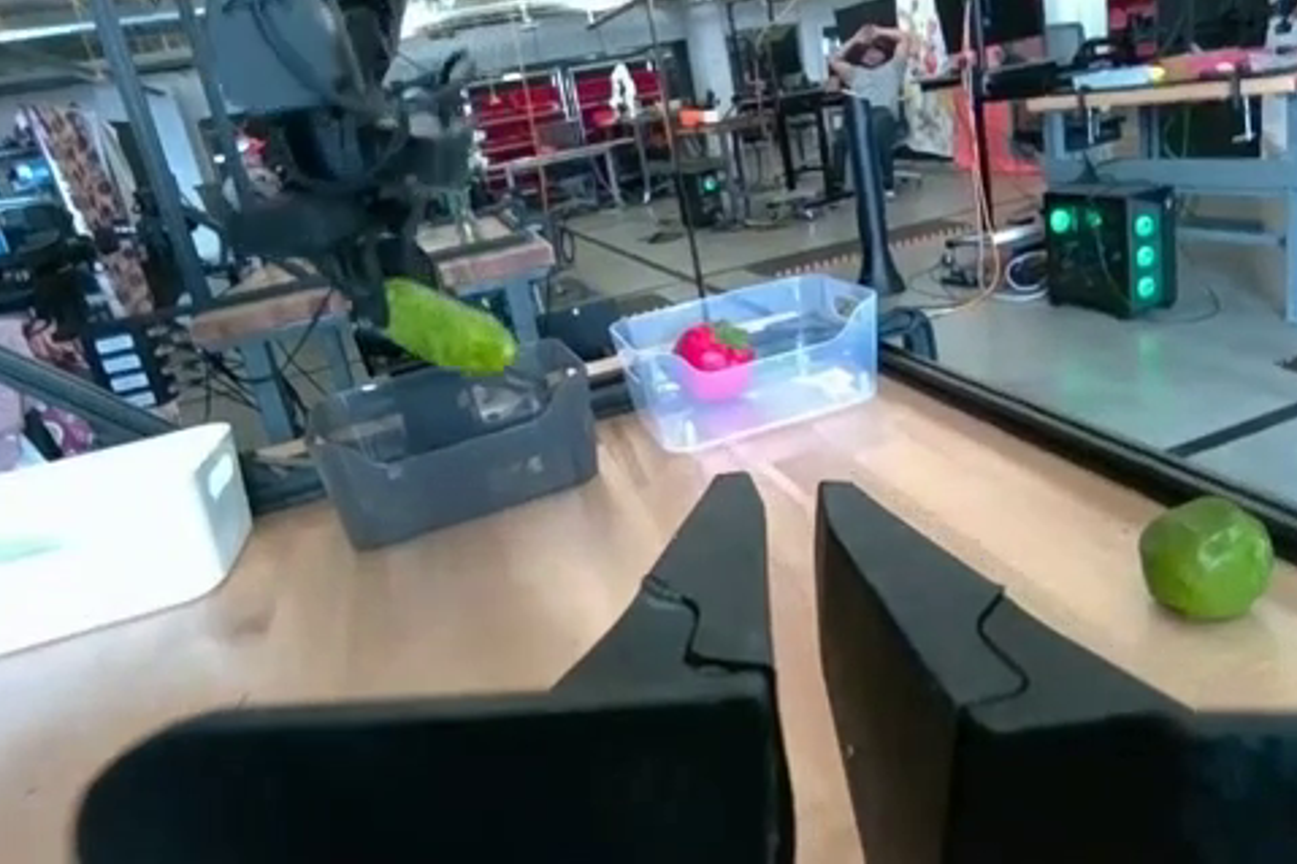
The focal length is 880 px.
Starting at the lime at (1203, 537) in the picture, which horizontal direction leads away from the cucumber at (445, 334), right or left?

right

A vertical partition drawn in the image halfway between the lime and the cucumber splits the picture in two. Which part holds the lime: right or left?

right

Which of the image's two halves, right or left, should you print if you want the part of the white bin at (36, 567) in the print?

left

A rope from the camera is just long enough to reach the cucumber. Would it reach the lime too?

yes

